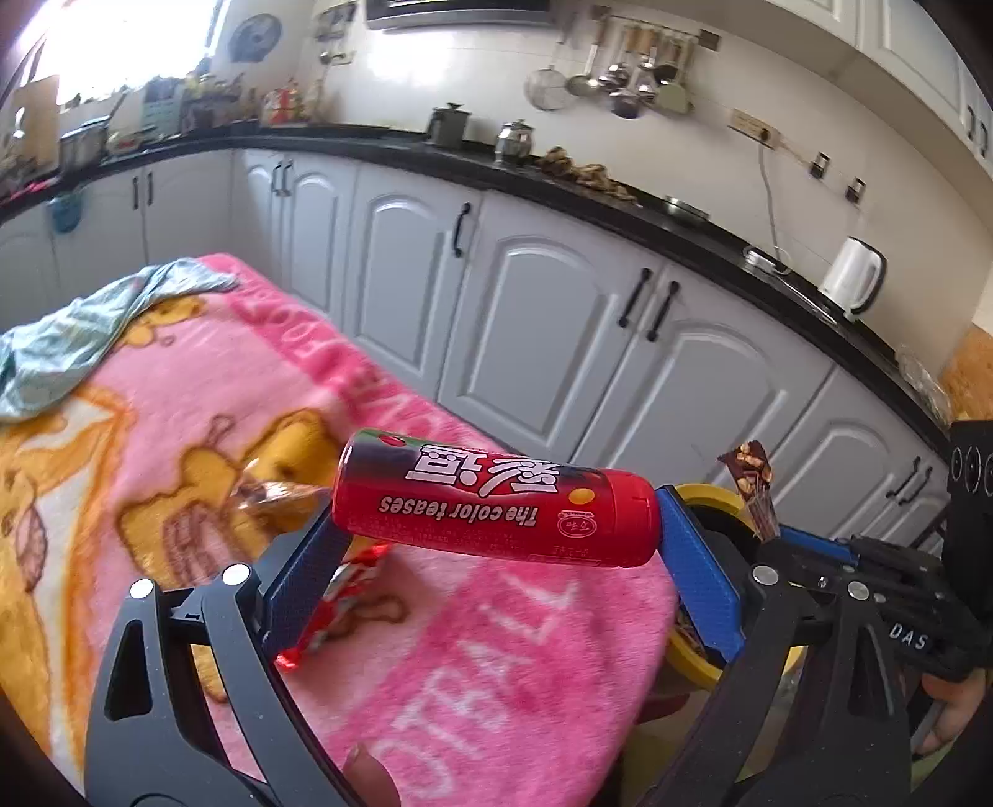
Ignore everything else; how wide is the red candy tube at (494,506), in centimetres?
2.9 centimetres.
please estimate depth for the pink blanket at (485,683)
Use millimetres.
174 millimetres.
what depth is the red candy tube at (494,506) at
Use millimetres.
96 millimetres.
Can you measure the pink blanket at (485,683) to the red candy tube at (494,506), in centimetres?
15.7 centimetres.
